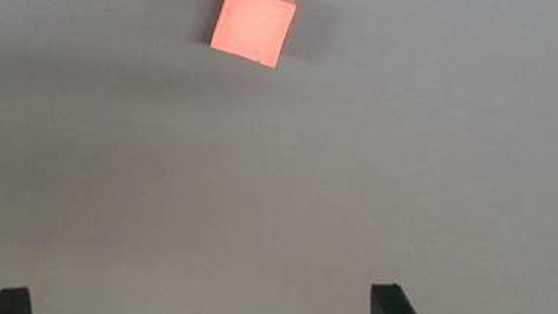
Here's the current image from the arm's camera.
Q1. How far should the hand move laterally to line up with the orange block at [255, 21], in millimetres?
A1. right 27 mm

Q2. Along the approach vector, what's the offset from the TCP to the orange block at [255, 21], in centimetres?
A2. 36.3 cm

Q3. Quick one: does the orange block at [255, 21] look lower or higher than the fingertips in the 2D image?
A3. higher

